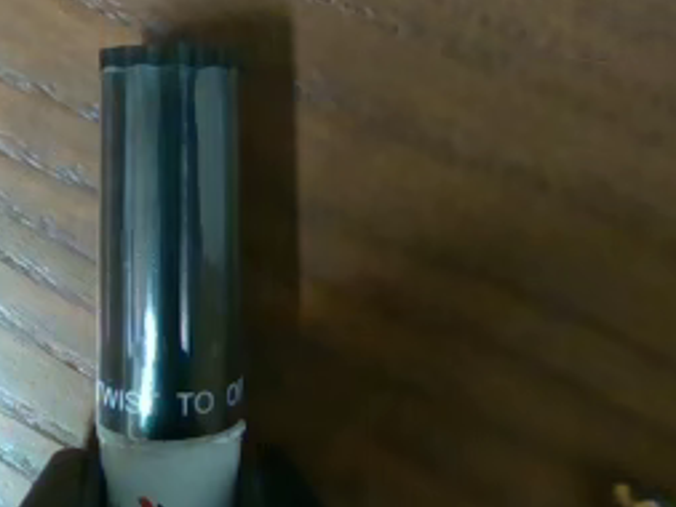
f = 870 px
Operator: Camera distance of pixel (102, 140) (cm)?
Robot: The distance from the camera to pixel (102, 140) is 8.5 cm.
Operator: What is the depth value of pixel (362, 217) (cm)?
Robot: Seen from the camera, pixel (362, 217) lies at a depth of 9.8 cm.
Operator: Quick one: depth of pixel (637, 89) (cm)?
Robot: Relative to the camera, pixel (637, 89) sits at a depth of 10.0 cm.
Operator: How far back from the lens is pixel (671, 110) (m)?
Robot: The camera is separated from pixel (671, 110) by 0.100 m.
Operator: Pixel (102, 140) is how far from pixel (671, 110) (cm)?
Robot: A straight line from pixel (671, 110) to pixel (102, 140) would be 6.1 cm long.
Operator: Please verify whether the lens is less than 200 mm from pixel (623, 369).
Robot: yes
